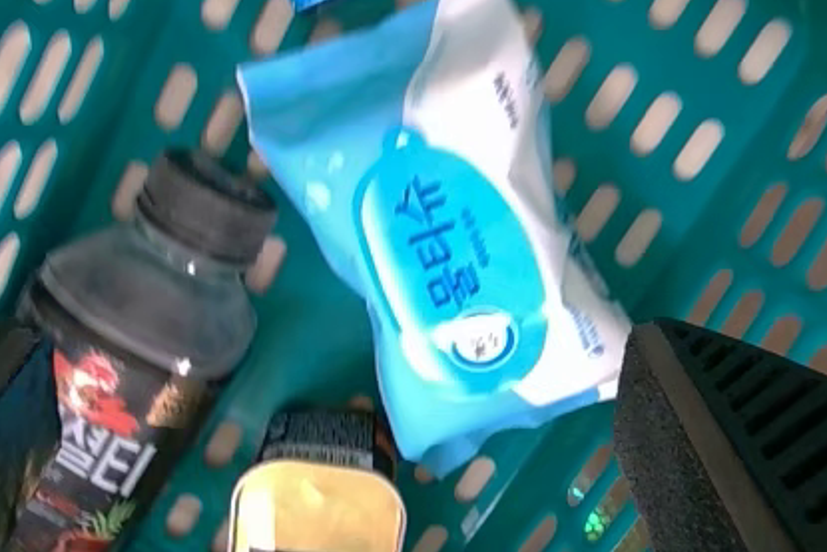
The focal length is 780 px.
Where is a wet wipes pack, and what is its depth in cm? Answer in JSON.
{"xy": [401, 130], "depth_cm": 21.0}
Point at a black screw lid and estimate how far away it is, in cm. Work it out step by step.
Pixel: (194, 200)
Edge pixels: (149, 173), (265, 236)
Size in the image = √((265 - 149)² + (236 - 173)²) = 132 px
Actual size ≈ 3.7 cm
Depth = focal length · actual size / size in the image = 780 · 3.7 / 132 = 21.9 cm
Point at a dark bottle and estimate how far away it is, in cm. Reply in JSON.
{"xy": [144, 309], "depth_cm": 21.9}
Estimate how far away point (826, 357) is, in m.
0.195
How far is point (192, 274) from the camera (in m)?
0.225
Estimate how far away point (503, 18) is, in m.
0.213
